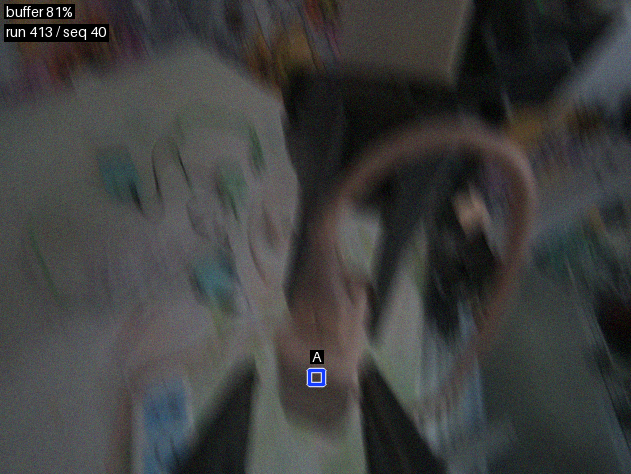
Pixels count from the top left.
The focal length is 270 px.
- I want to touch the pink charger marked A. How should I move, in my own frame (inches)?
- 0.1 inches right / 0.6 inches up / 0.4 inches back
